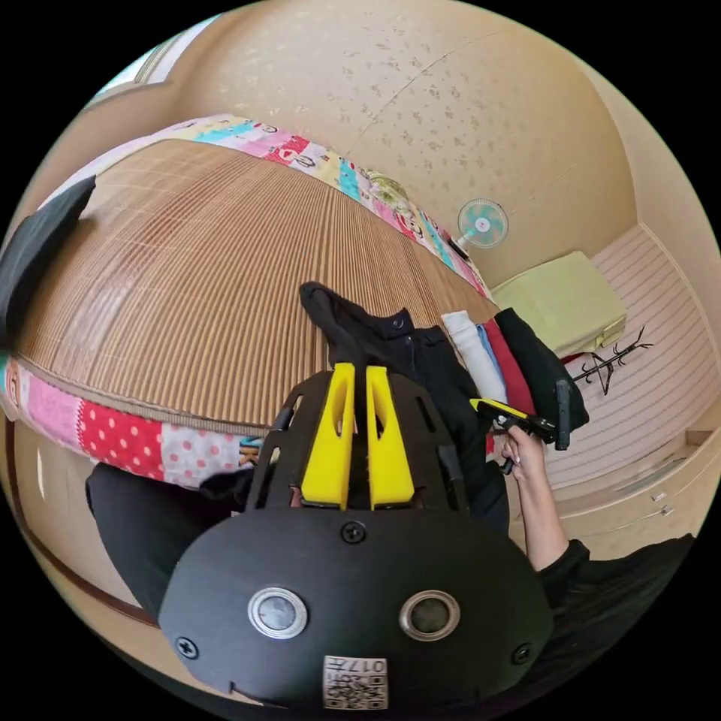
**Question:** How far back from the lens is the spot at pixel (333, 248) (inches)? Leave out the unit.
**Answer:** 19.6

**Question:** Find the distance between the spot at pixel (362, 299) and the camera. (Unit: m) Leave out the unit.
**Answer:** 0.471

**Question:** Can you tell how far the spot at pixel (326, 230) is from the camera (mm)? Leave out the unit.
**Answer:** 520

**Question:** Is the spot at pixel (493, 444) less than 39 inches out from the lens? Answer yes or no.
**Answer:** Yes

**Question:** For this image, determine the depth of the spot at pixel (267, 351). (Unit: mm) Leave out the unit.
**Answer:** 286

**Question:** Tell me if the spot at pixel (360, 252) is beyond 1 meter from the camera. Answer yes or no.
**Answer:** No

